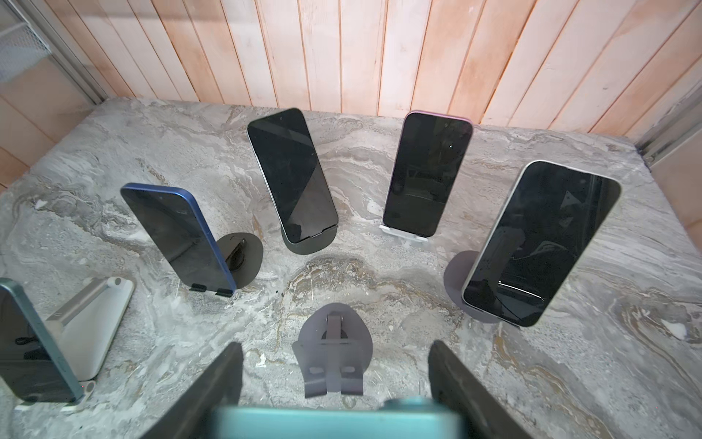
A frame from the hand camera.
**Question:** Can you estimate how long the purple phone at (x=426, y=172) is?
**Answer:** 14.6cm

**Question:** Does the purple phone at (x=426, y=172) surpass 12cm in width?
**Answer:** No

**Question:** The white-edged phone at (x=540, y=243) and the teal phone at (x=334, y=420): which of them is farther from the lens?
**Answer:** The white-edged phone

**Question:** How far does the purple phone at (x=426, y=172) lie from the point of view of this shot?
**Answer:** 28.8cm

**Question:** How distant is the purple phone at (x=426, y=172) from the white-edged phone at (x=540, y=243)?
**Answer:** 12.5cm

